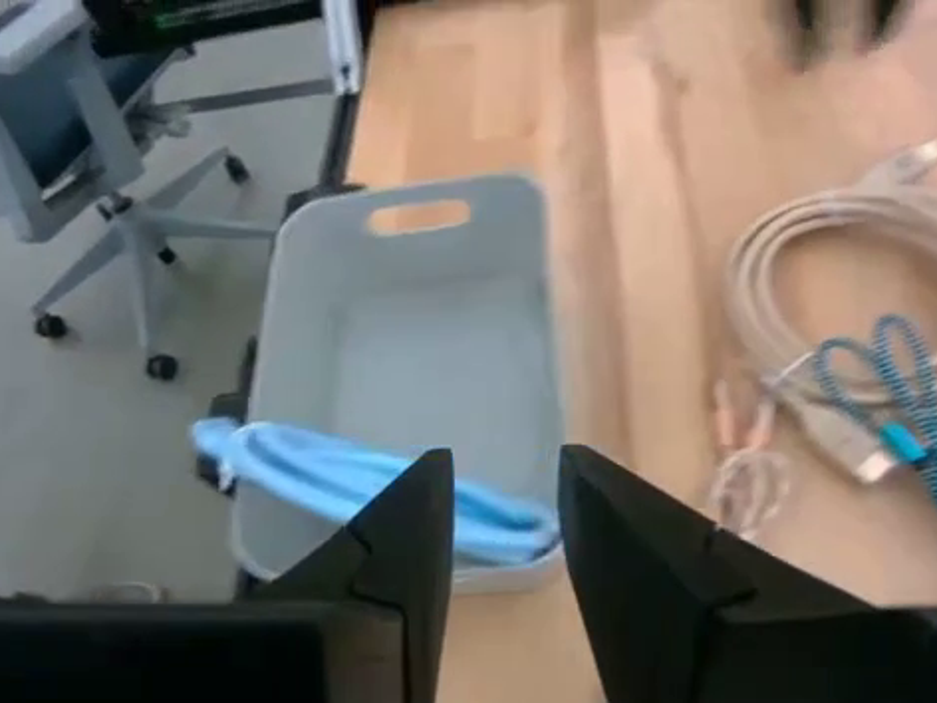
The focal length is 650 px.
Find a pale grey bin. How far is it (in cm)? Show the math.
Location: (405, 348)
Opposite edges: (267, 301), (552, 343)
Size in pixels = √((552 - 267)² + (343 - 301)²) = 288 px
True size ≈ 15.7 cm
Distance from the camera = focal length × true size / size in pixels = 650 × 15.7 / 288 = 35.4 cm
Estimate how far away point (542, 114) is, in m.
0.45
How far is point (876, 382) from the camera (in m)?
0.31
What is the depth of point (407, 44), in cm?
53.0
